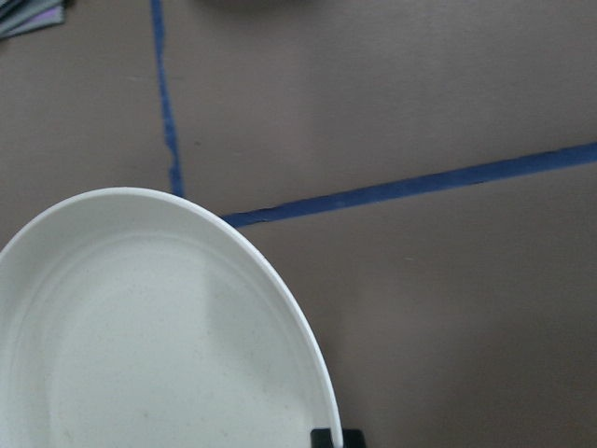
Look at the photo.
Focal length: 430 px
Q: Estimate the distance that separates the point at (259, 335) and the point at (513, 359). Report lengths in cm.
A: 14.0 cm.
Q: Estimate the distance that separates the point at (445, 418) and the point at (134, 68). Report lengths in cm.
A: 31.3 cm.
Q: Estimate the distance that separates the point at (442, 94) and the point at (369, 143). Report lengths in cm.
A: 4.9 cm.
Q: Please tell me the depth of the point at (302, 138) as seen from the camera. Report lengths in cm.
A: 27.6 cm.
